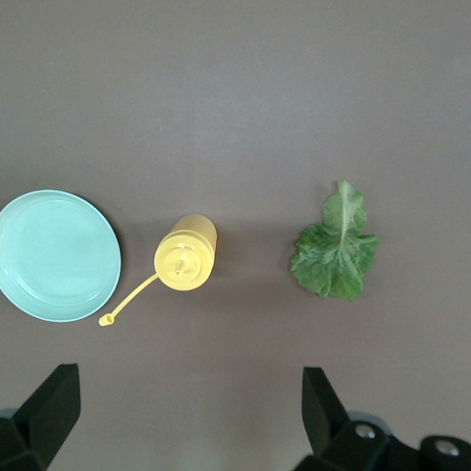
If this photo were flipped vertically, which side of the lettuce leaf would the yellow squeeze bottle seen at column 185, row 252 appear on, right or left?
left
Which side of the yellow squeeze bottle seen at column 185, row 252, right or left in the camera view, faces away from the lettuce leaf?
left
